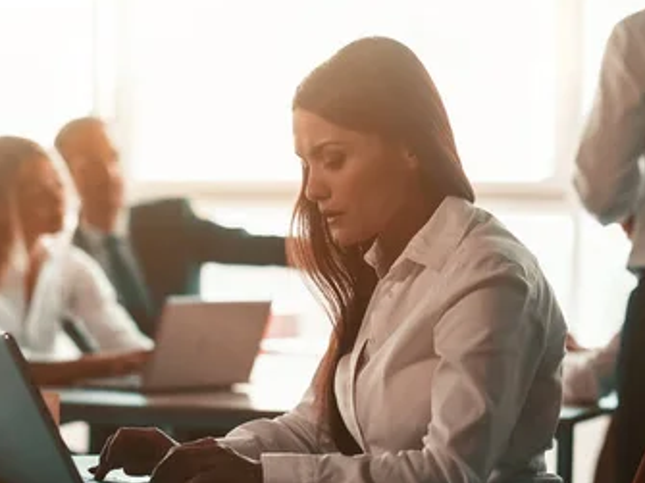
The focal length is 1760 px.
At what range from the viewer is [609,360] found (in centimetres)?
397

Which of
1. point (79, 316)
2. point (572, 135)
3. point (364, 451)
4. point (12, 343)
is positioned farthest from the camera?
point (572, 135)

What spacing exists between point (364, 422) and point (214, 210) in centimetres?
500

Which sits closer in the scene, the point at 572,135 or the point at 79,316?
the point at 79,316

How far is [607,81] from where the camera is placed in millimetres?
3488

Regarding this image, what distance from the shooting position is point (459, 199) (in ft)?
8.26

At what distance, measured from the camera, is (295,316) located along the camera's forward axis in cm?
683

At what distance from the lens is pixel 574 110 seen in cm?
702

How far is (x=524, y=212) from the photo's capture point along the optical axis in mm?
7109

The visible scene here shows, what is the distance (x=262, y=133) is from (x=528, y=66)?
1131 millimetres

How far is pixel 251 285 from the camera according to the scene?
7215 millimetres

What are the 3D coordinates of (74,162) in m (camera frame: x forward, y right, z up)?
(5.66, -0.80, 0.25)

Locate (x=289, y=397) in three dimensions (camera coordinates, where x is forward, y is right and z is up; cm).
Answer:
(405, -8, -36)

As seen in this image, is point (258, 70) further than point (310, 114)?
Yes

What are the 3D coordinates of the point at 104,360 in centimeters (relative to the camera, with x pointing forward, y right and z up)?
(434, -53, -29)

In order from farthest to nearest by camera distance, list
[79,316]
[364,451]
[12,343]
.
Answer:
[79,316], [364,451], [12,343]

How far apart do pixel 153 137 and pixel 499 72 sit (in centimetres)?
152

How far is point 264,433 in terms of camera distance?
2.61m

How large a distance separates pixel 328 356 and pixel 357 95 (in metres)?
0.42

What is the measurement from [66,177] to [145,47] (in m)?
1.72

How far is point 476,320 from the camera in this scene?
2294mm

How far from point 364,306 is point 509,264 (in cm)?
39

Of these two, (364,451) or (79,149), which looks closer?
(364,451)
